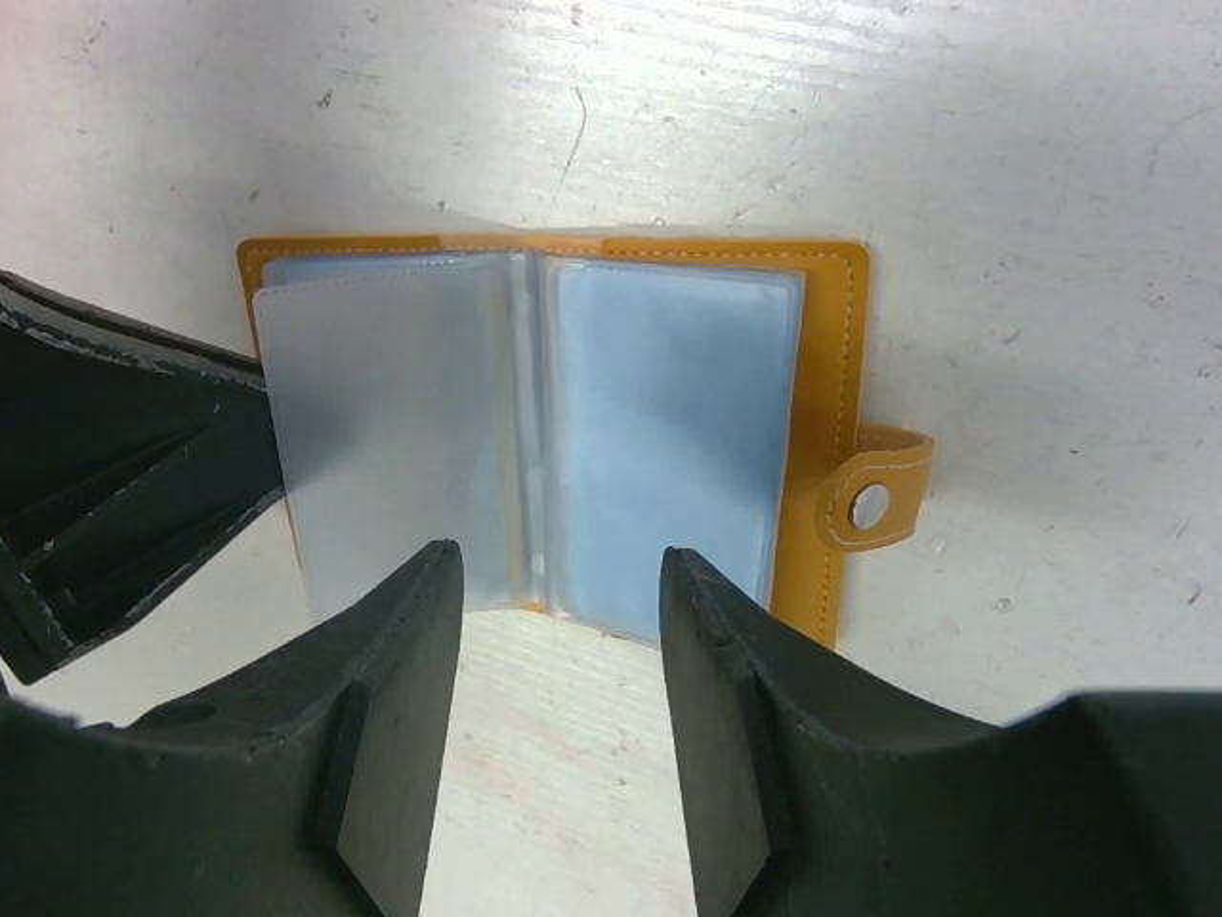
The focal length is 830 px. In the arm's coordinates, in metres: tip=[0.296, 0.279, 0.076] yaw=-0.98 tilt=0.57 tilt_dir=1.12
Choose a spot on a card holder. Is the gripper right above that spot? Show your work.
Card holder: pixel (566, 402)
Where the gripper would land: (633, 450)
Error right in the picture ≈ -0.018 m
Error up in the picture ≈ 0.009 m
Picture right, in the arm's axes = (cos(yaw), sin(yaw)) = (cos(-0.98), sin(-0.98)) = (0.557, -0.830)
Picture up, in the arm's axes = (-sin(yaw), cos(yaw)) = (0.830, 0.557)
Move = error right · picture right + error up · picture up = -0.018 · (0.557, -0.830) + 0.009 · (0.830, 0.557) = (-0.003, 0.020) m
Goal = tip + move = (0.296, 0.279) + (-0.003, 0.020) = (0.293, 0.299) m
Distance to move = √((-0.003)² + 0.020²) = 0.02022 m
Lined up (within 0.02 m)? 0.02022 ≥ 0.02, so no
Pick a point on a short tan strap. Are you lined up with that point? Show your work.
Short tan strap: pixel (869, 497)
Where the gripper would land: (633, 450)
Error right in the picture ≈ 0.053 m
Error up in the picture ≈ 0.004 m
Picture right, in the arm's axes = (cos(yaw), sin(yaw)) = (cos(-0.98), sin(-0.98)) = (0.557, -0.830)
Picture up, in the arm's axes = (-sin(yaw), cos(yaw)) = (0.830, 0.557)
Move = error right · picture right + error up · picture up = 0.053 · (0.557, -0.830) + 0.004 · (0.830, 0.557) = (0.033, -0.042) m
Goal = tip + move = (0.296, 0.279) + (0.033, -0.042) = (0.329, 0.237) m
Distance to move = √(0.033² + (-0.042)²) = 0.053 m
Lined up (within 0.02 m)? 0.053 ≥ 0.02, so no
